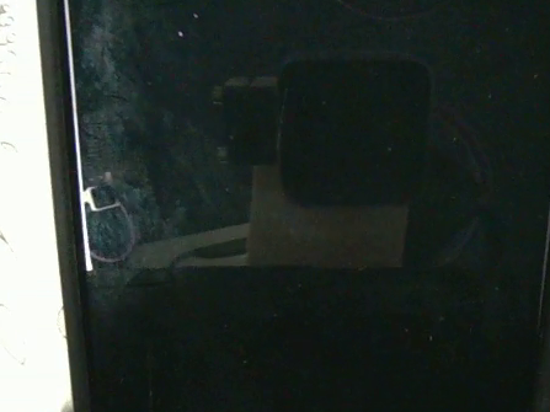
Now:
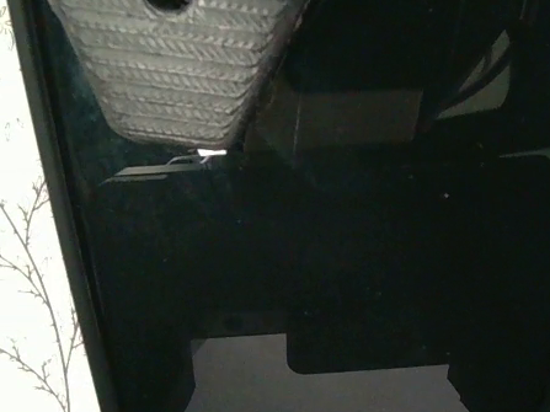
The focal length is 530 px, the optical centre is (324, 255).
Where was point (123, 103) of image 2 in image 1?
moved
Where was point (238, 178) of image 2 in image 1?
moved
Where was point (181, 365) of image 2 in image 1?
moved
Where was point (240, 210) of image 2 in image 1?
moved
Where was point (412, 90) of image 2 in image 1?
moved
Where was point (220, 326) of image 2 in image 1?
moved
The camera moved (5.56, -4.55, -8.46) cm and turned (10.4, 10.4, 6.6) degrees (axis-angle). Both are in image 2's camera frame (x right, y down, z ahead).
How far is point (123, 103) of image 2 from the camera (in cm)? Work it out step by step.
Same point in image 1: it moved, so can't triangulate
Depth by eye ~ 5.7 cm
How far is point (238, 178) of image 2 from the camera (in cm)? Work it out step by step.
Same point in image 1: it moved, so can't triangulate
Depth by eye ~ 7.6 cm
